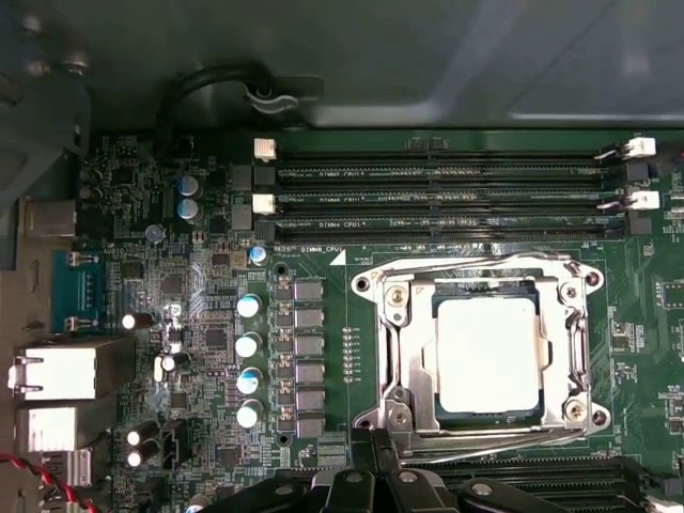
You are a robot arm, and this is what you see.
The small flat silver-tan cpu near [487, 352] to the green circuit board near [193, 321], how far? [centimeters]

about 11.4 cm

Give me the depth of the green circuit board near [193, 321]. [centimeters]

about 16.5 cm

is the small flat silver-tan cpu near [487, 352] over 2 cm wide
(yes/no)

yes

